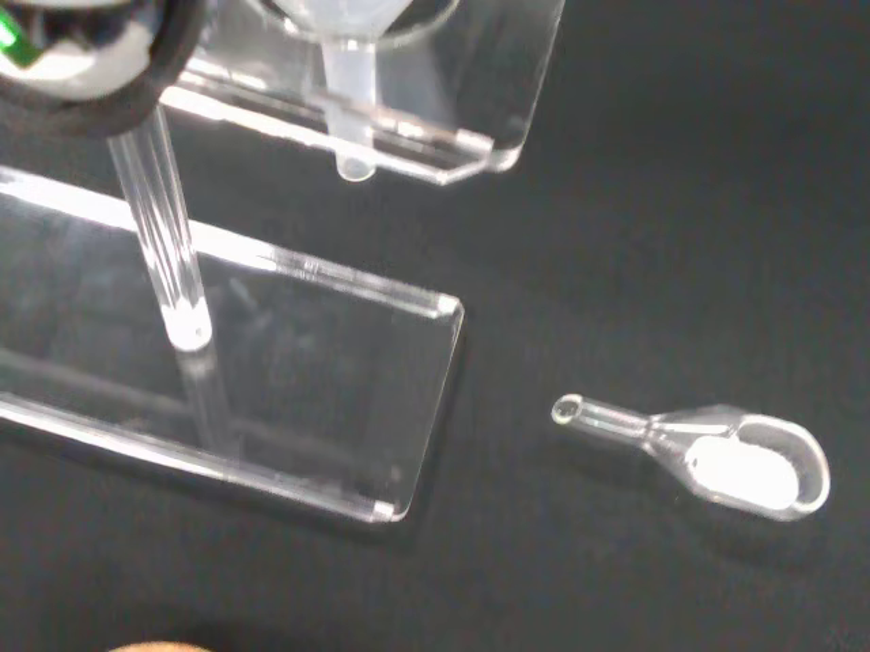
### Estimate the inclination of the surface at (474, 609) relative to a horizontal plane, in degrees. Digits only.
0

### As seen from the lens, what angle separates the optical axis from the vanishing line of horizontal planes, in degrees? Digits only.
60

